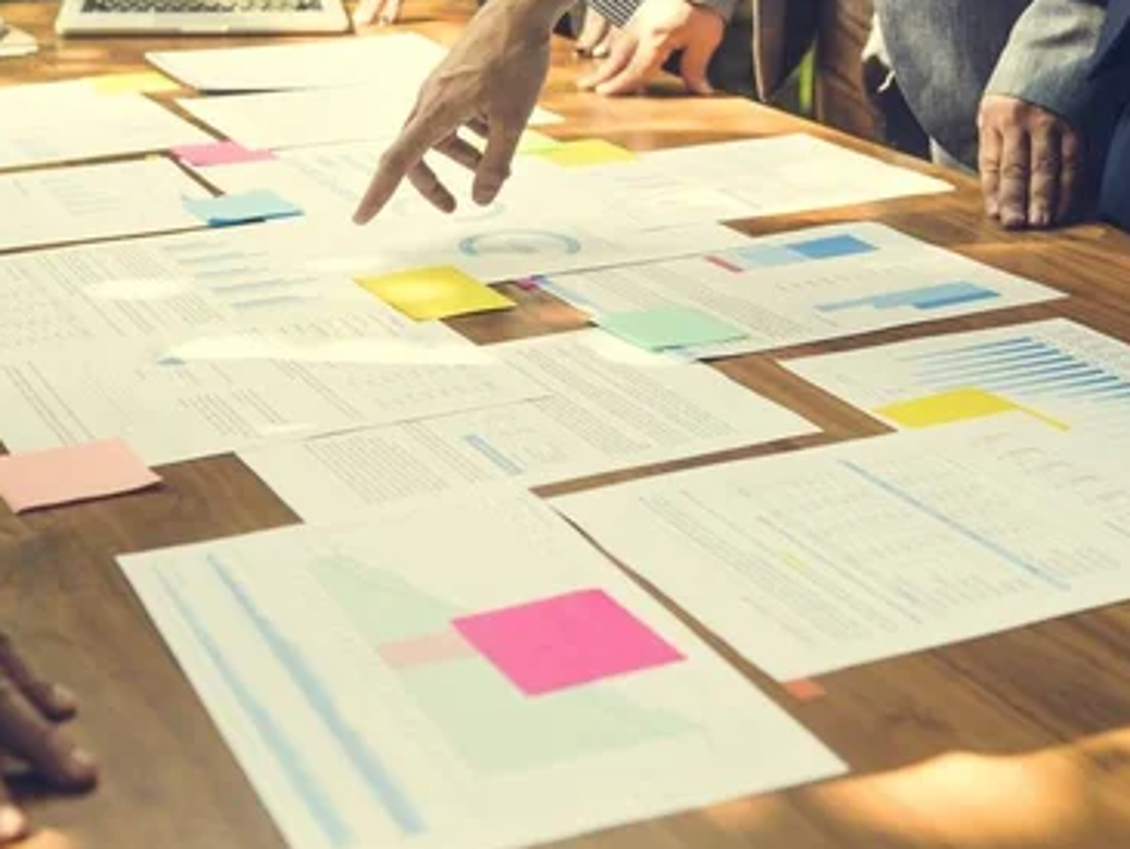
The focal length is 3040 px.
Q: Depth estimate for the spot at 748,770, please. Measure in feet. Roughly is fine. Number only.
A: 3
Q: What's the distance from my viewpoint to the white paper document near 912,544? Measure in feet. Roughly is fine. Number only.
A: 4
Q: Along the viewing direction, how far away is the pink sticky note near 566,640? Measure in feet. Roughly is fine. Number only.
A: 4
Q: Of the two, the spot at 798,464 and the spot at 1048,44, which is closest to the camera?
A: spot at 798,464
Q: the depth at the yellow sticky note near 955,409? Measure in feet. Roughly is fine. Number only.
A: 4
